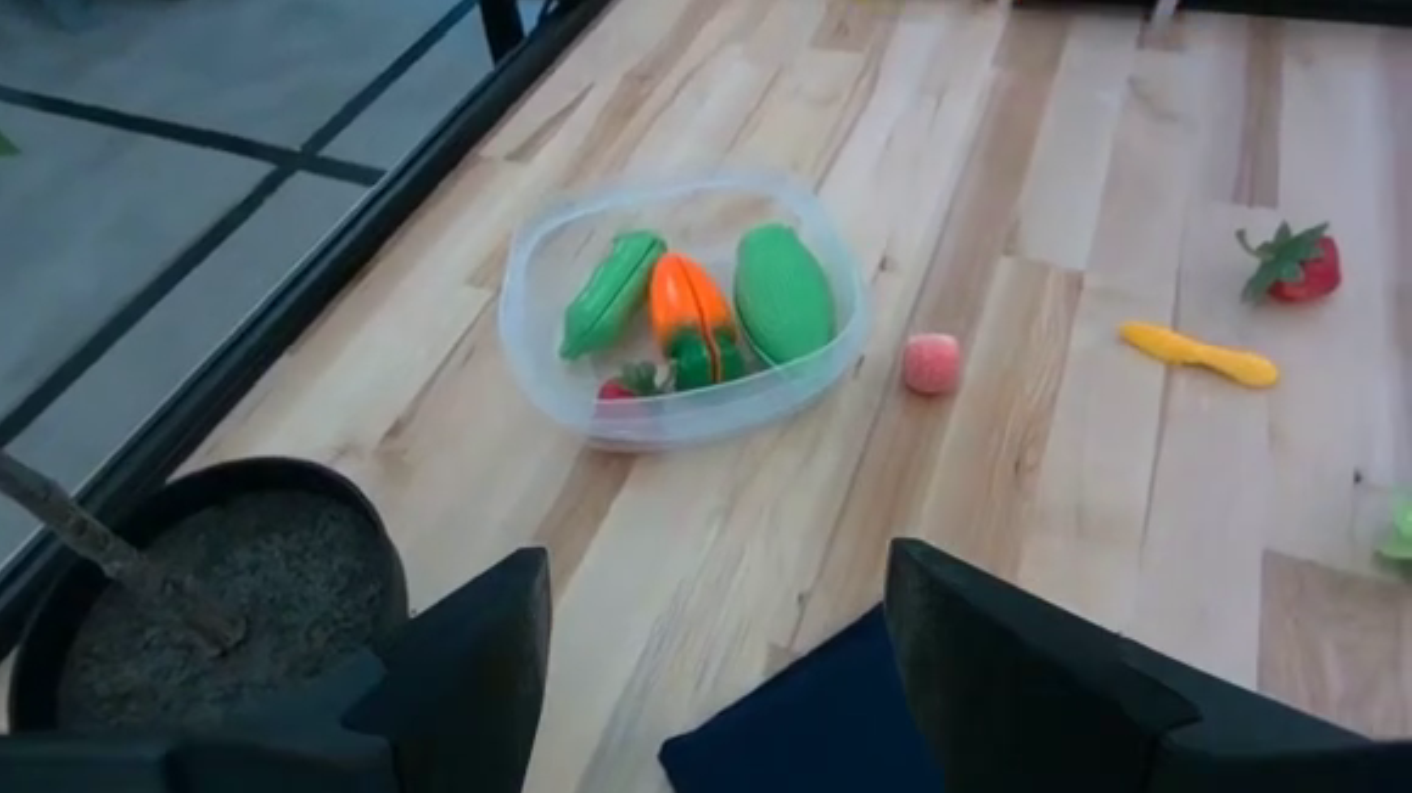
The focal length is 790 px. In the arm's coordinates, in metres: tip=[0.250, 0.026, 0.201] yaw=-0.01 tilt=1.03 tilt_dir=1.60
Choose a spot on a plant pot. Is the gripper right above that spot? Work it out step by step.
Plant pot: at (251, 485)
Spot straight below the gripper: below the picture
Gap right in the picture ≈ -0.163 m
Gap up in the picture ≈ 0.115 m
Picture right, in the arm's axes = (cos(yaw), sin(yaw)) = (cos(-0.01), sin(-0.01)) = (1.000, -0.010)
Picture up, in the arm's axes = (-sin(yaw), cos(yaw)) = (0.010, 1.000)
Move = gap right * picture right + gap up * picture up = -0.163 * (1.000, -0.010) + 0.115 * (0.010, 1.000) = (-0.162, 0.117) m
New position = tip + move = (0.250, 0.026) + (-0.162, 0.117) = (0.088, 0.143) m
Distance to move = sqrt((-0.162)^2 + 0.117^2) = 0.200 m
Lined up (within 0.02 m)? 0.200 >= 0.02, so no
